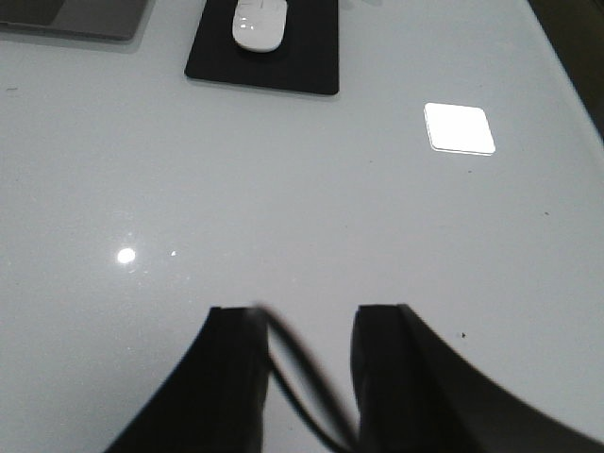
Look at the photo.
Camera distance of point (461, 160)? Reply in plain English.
That's 46.5cm.
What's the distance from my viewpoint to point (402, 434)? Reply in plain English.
7.4cm or so.
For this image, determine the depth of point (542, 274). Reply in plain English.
I'd say 39.5cm.
